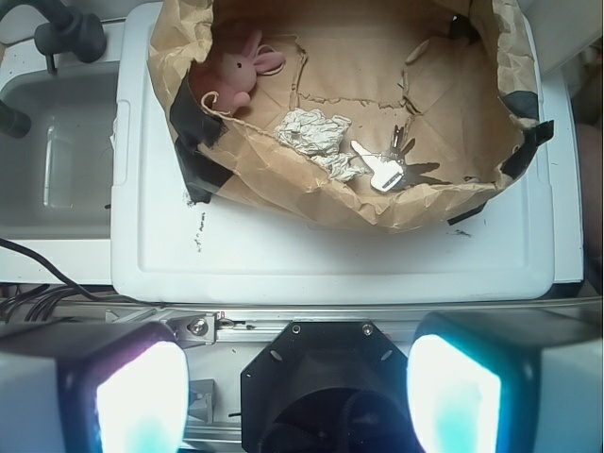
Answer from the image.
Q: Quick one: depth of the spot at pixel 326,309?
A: The spot at pixel 326,309 sits about 27.7 cm away.
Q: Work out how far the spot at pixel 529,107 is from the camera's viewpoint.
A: The depth is 17.4 cm.
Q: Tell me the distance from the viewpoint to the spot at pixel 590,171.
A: It's roughly 28.0 cm from the lens.
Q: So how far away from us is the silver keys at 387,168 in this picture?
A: 28.2 cm, roughly.
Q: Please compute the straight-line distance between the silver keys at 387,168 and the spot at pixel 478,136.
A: 8.9 cm or so.
